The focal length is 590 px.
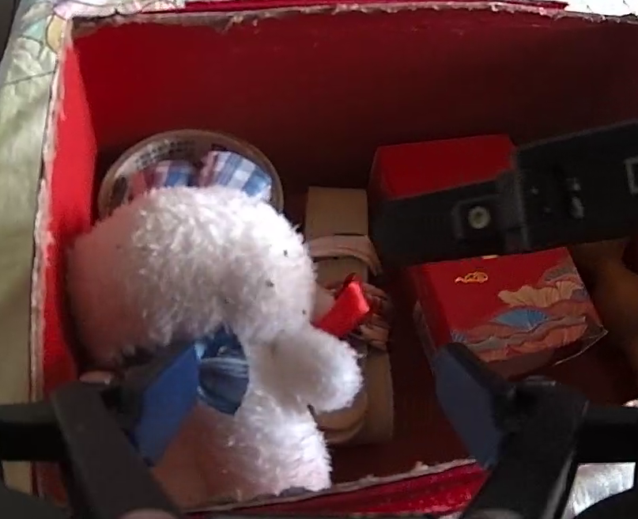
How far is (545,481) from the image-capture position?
7.1 centimetres

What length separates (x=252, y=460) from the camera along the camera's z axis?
0.160 metres

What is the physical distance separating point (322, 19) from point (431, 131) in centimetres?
9.4

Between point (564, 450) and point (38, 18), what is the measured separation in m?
0.458

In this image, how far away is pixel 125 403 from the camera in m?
0.104

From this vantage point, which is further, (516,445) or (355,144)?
(355,144)

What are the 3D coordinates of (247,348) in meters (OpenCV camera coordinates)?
(-0.021, 0.026, 0.172)

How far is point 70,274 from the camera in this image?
0.166 meters

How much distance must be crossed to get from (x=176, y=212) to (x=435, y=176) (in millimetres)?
159

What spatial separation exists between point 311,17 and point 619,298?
203 mm

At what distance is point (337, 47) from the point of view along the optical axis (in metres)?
0.241

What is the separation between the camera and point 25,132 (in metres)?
0.331

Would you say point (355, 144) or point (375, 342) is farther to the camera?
point (355, 144)

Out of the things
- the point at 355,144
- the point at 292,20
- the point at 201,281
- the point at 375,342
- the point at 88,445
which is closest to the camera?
the point at 88,445

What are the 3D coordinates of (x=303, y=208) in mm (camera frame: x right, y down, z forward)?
(-7, -25, 286)

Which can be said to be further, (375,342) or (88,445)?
(375,342)

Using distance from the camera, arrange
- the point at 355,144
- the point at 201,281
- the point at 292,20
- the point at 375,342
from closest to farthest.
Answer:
the point at 201,281
the point at 292,20
the point at 375,342
the point at 355,144

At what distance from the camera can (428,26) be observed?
241mm

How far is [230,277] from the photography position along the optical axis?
0.162m

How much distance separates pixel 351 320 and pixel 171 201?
9.0cm

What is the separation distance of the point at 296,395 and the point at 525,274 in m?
0.138

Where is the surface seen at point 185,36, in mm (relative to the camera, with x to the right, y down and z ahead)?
(-54, -89, 220)

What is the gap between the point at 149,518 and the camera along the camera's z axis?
0.064 meters
